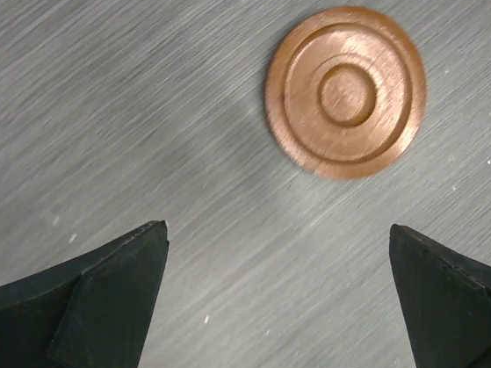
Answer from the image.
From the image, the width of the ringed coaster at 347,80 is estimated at eleven centimetres.
